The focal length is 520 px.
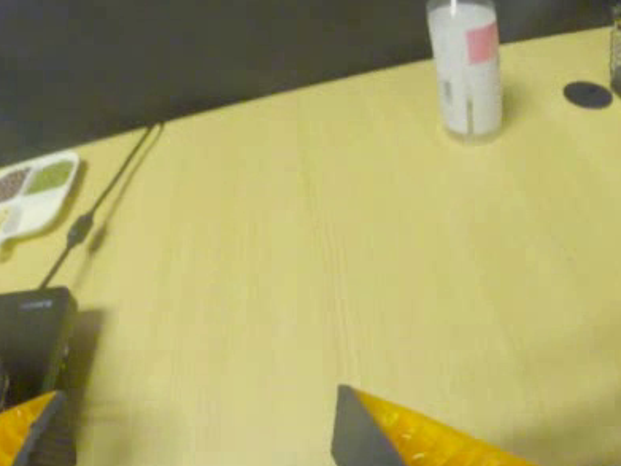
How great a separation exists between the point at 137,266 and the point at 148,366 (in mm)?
129

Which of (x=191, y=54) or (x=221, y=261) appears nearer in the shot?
(x=221, y=261)

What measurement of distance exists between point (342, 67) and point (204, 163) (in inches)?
8.80

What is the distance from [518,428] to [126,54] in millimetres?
592

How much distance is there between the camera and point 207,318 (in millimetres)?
398

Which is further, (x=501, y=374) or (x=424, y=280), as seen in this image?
(x=424, y=280)

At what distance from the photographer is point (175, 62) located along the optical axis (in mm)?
577

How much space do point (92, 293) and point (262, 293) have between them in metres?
0.169

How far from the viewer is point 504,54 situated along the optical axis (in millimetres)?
584

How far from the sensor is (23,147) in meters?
0.640

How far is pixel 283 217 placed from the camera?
467 millimetres

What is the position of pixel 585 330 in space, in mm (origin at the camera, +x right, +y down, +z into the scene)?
(193, 76, 310)

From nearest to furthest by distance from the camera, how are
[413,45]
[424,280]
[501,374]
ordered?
1. [501,374]
2. [424,280]
3. [413,45]

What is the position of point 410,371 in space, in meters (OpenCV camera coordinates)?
(0.070, 0.104, 0.327)

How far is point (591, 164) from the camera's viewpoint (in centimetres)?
41.7

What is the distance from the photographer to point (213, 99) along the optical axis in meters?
0.628

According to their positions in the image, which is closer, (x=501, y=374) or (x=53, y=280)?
(x=501, y=374)

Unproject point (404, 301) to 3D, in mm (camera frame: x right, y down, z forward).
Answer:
(70, 57, 369)

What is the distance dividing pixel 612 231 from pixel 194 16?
49.9cm

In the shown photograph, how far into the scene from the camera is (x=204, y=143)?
590mm

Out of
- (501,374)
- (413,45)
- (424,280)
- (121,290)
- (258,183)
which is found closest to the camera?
(501,374)

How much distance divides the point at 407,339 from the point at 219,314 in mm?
150

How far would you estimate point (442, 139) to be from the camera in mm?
494
